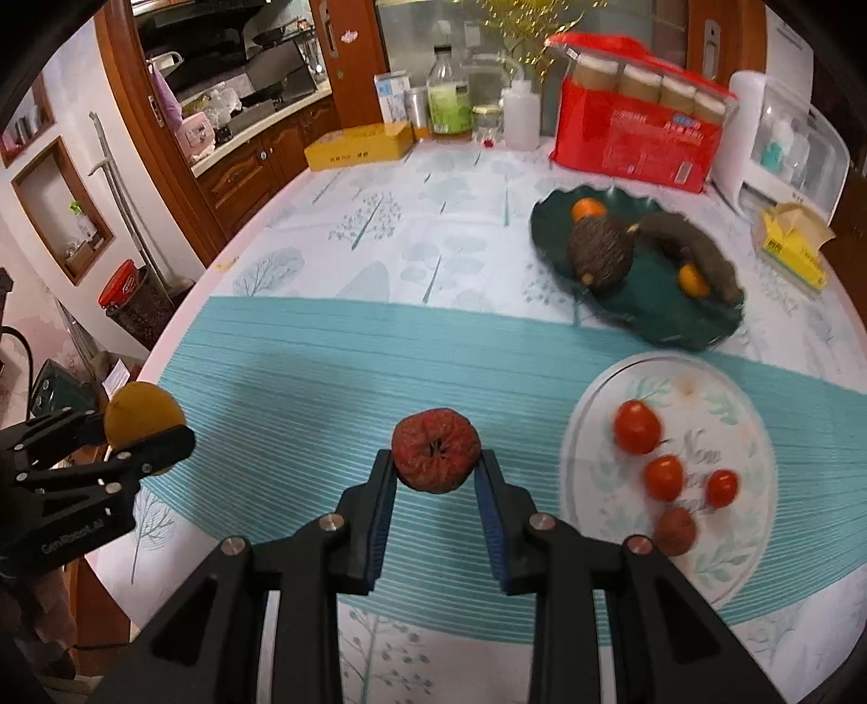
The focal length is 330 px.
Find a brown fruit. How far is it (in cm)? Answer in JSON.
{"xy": [434, 445], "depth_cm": 10.4}
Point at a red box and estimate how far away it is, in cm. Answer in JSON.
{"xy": [606, 133], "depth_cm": 32.6}
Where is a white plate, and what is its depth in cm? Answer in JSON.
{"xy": [711, 426], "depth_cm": 18.5}
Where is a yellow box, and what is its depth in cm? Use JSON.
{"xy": [368, 143], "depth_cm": 45.0}
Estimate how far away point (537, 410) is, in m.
0.214
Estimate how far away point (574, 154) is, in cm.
37.9
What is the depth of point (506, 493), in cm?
8.8
